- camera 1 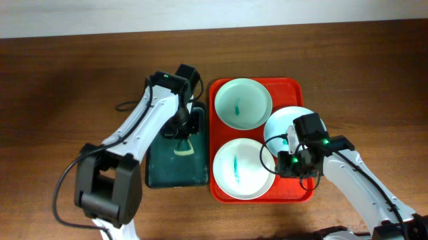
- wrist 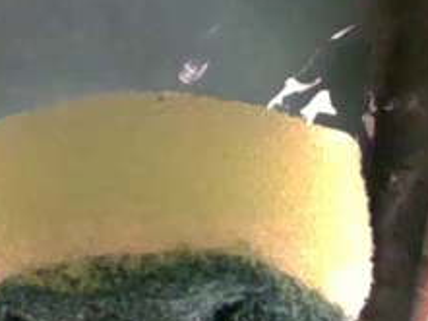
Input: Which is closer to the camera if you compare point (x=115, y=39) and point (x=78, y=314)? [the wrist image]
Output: Point (x=78, y=314).
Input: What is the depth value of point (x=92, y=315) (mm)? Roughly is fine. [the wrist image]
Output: 65 mm.
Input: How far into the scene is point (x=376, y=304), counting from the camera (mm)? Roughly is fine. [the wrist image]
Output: 182 mm.
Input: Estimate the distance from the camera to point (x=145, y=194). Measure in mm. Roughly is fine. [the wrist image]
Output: 63 mm.
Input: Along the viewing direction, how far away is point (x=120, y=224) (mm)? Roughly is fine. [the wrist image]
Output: 62 mm.
